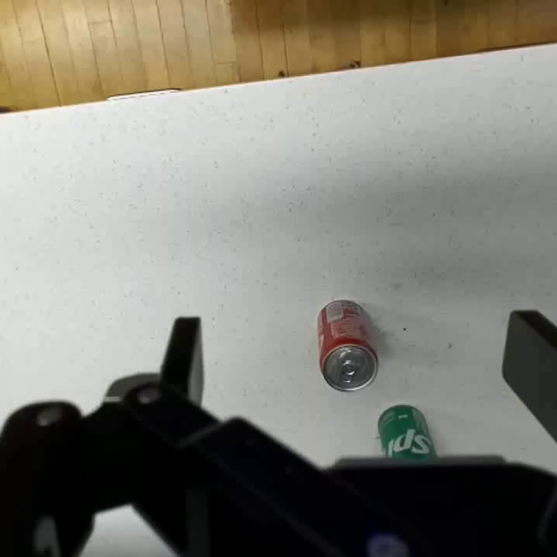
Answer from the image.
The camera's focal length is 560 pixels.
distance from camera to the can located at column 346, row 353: 21.6 inches
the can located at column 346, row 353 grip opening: 2.0 inches
